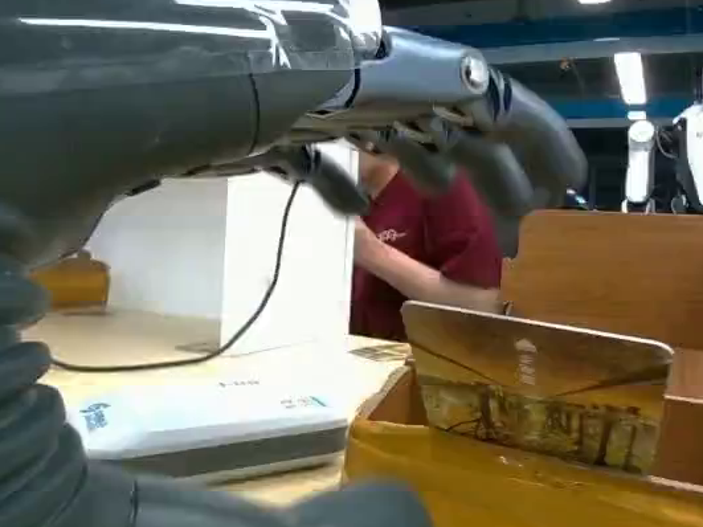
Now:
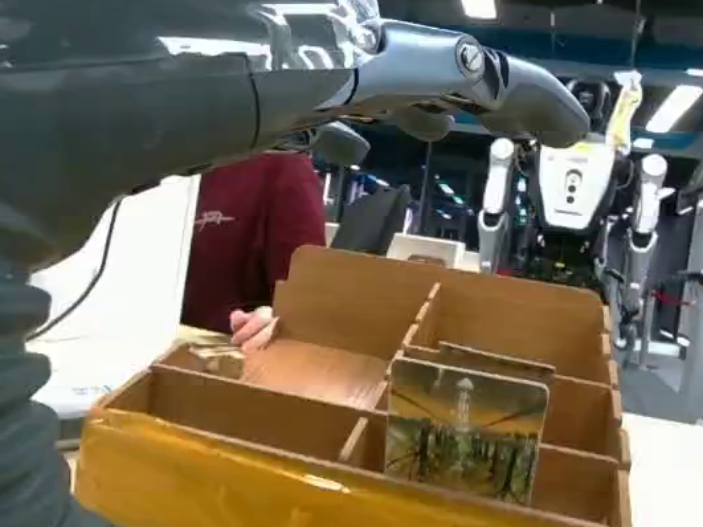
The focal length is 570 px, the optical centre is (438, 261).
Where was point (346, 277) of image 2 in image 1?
[598, 244]
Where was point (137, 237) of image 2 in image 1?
[304, 244]
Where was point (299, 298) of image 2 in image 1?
[537, 276]
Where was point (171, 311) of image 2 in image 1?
[341, 320]
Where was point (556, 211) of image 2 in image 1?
out of view
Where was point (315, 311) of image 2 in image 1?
[560, 290]
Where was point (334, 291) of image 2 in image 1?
[581, 263]
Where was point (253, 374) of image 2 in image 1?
hidden
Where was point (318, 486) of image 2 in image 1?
out of view
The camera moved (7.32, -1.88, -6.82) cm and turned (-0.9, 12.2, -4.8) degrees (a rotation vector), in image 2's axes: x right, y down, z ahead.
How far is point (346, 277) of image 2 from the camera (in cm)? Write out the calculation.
In image 1: (598, 244)
Lens distortion: small
With the camera's turn undone = (598, 244) rotated by (0.9, -12.2, 4.8) degrees = (474, 244)
Shift in x = 474 - 346 = 128 px
Pixels from centre = 474 - 438 = 36 px
Depth = (focal length * move right - pixels from centre * move ahead) / shift = (570 * 7.32 - 36 * (-6.82)) / 128 = (4172.4 - (-245.52)) / 128 = 4417.92 / 128 = 34.5 cm
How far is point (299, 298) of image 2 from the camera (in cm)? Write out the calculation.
In image 1: (537, 276)
Lens distortion: small
With the camera's turn undone = (537, 276) rotated by (0.9, -12.2, 4.8) degrees = (414, 270)
Shift in x = 414 - 299 = 115 px
Pixels from centre = 414 - 438 = -24 px
Depth = (focal length * move right - pixels from centre * move ahead) / shift = (570 * 7.32 - (-24) * (-6.82)) / 115 = (4172.4 - 163.68) / 115 = 4008.72 / 115 = 34.9 cm
